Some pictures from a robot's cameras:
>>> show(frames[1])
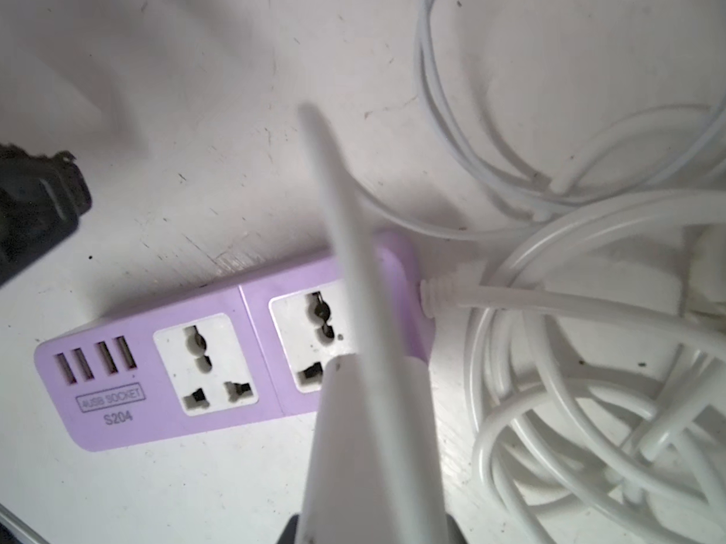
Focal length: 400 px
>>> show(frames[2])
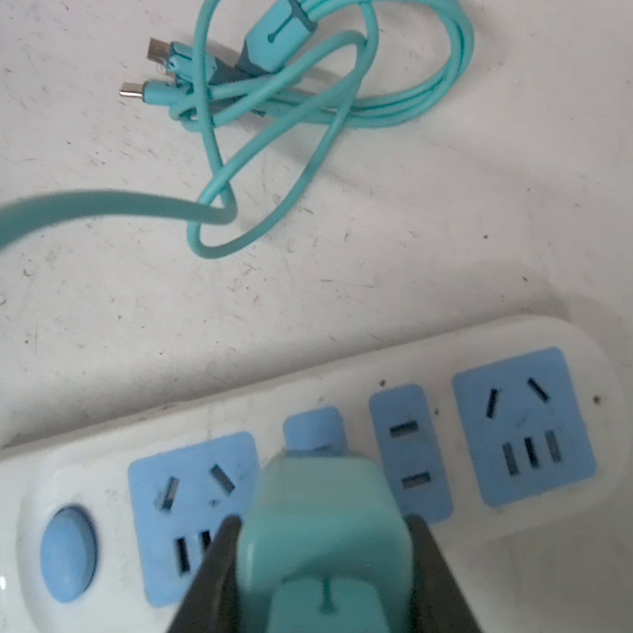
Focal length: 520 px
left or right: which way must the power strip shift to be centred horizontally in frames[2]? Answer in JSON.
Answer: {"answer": "left"}
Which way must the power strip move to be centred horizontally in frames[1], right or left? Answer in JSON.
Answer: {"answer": "right"}
